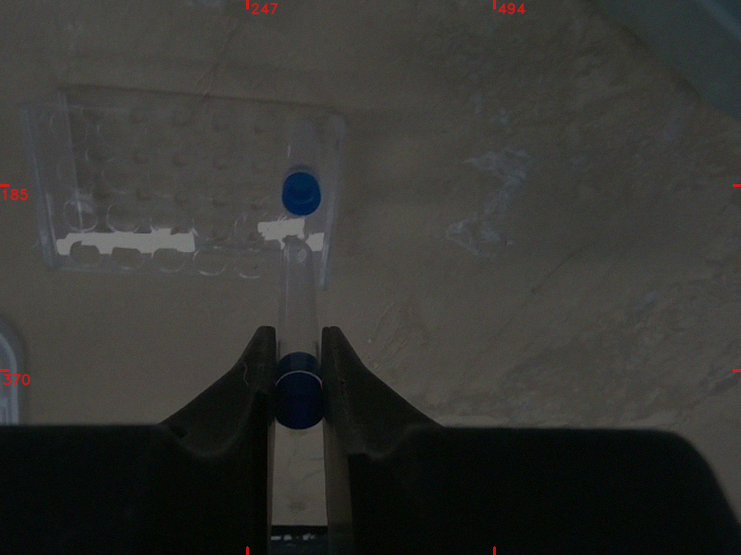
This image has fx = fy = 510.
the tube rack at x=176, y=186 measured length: 152 millimetres
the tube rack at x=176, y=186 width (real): 93 millimetres
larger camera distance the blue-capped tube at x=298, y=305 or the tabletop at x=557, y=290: The tabletop
